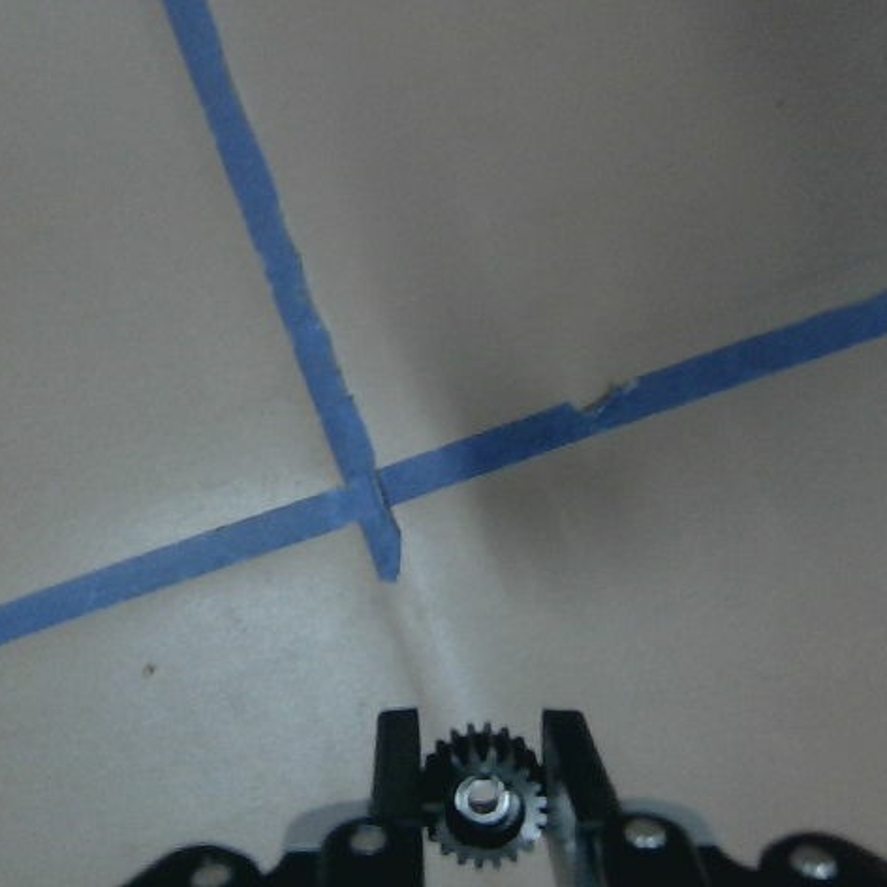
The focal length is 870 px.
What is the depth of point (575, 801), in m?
0.12
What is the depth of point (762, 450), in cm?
21.1
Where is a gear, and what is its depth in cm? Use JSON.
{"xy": [483, 799], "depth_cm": 13.4}
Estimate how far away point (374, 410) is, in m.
0.22
